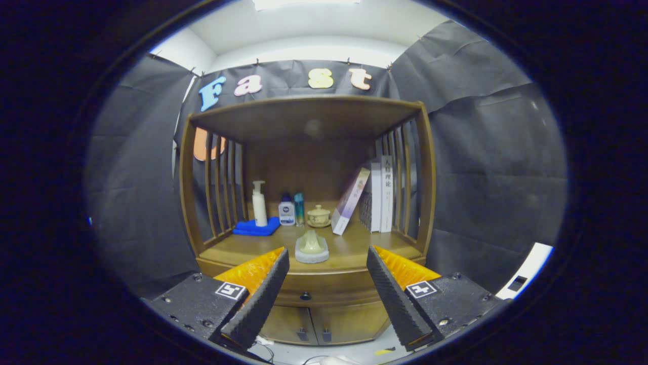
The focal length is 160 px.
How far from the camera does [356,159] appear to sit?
24.94 inches

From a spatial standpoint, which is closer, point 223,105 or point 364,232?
point 364,232

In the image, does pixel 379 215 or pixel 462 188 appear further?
pixel 462 188

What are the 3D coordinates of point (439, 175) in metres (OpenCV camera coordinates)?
(0.662, -0.064, 0.811)

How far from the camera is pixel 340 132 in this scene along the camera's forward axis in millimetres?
522

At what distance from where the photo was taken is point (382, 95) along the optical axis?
1116mm

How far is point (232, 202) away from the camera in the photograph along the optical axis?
1.664 ft

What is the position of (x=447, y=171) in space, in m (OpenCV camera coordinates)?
(0.676, -0.084, 0.739)

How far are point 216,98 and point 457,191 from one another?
1769 mm

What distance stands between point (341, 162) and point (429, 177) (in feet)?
1.238

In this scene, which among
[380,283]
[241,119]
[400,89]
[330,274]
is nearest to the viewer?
[380,283]

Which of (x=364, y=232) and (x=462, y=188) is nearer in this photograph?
(x=364, y=232)

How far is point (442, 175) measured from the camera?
2.577 feet

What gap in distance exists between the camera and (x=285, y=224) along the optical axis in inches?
23.25

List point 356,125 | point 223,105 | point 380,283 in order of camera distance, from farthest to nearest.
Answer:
point 223,105
point 356,125
point 380,283

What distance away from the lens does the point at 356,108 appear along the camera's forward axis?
1.064ft

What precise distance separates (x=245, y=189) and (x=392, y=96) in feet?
4.398

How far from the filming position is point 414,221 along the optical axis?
3.426ft

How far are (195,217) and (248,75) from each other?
1.338 metres

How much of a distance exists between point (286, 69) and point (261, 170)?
3.632 ft

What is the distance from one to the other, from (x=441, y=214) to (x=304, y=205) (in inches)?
31.32

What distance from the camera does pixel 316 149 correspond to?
0.623 m

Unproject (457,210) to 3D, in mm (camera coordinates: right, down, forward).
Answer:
(708, 165, 672)
